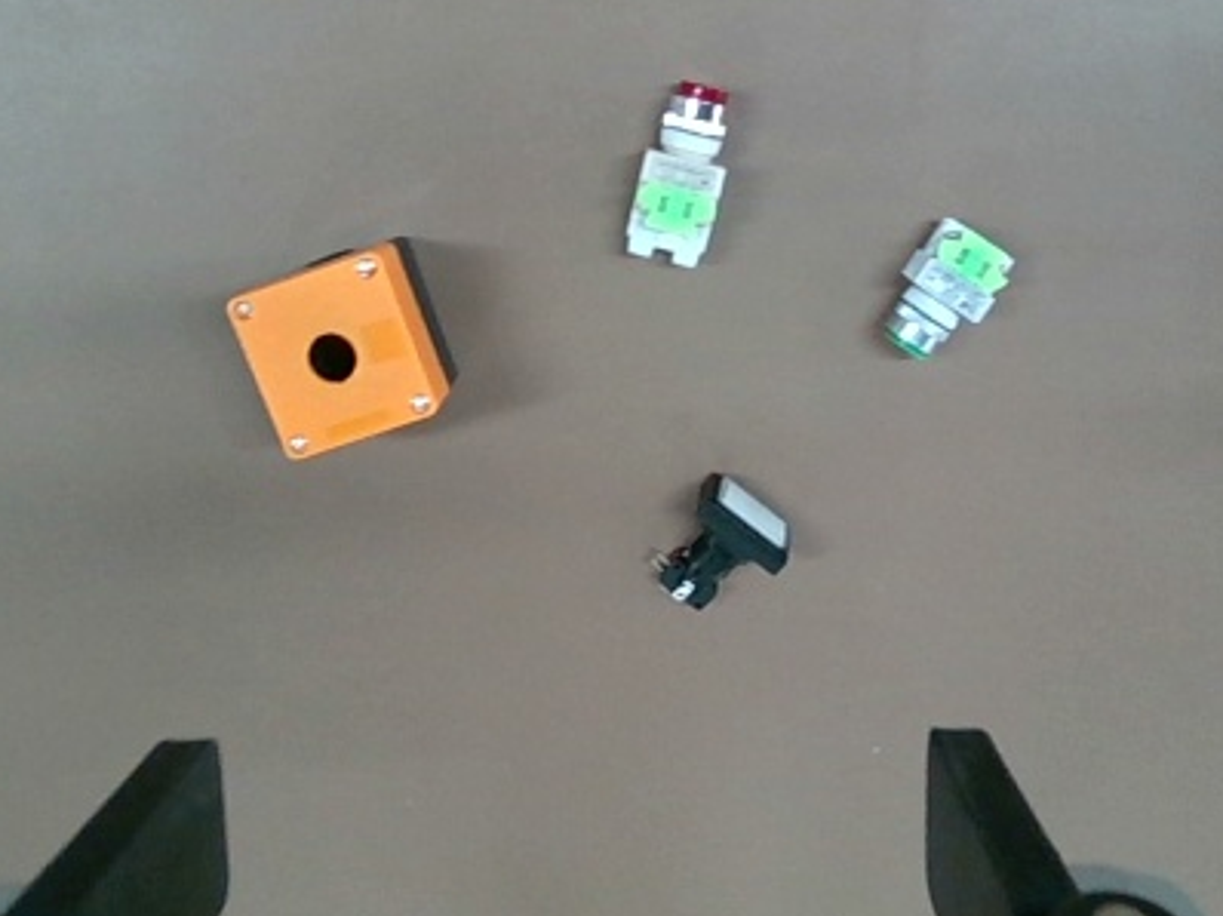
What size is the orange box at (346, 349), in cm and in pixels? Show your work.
True size ~ 8.4 cm
Edges: (257, 383), (436, 317)
Apparent size = sqrt((436 - 257)**2 + (383 - 317)**2) = 191 px
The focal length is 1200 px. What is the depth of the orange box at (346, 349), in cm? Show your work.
Depth = focal length * true size / apparent size = 1200 * 8.4 / 191 = 52.8 cm
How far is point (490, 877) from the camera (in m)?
0.641
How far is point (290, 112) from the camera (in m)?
0.562
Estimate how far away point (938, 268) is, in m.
0.554
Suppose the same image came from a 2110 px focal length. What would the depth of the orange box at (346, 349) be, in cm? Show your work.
Depth = focal length * true size / apparent size = 2110 * 8.4 / 191 = 92.8 cm
